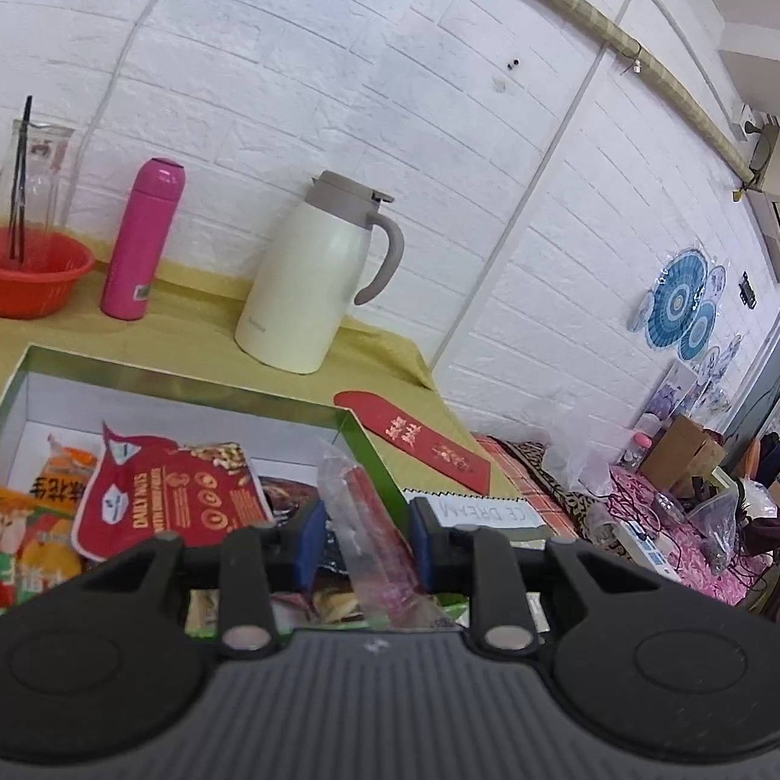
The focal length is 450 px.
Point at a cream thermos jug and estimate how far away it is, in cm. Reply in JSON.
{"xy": [304, 288], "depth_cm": 54.1}
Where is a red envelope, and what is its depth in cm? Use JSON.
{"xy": [387, 420], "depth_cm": 58.2}
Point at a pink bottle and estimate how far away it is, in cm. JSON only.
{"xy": [161, 180], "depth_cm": 42.3}
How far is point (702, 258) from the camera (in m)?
1.008
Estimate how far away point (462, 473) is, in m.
0.553
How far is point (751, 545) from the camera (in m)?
1.138
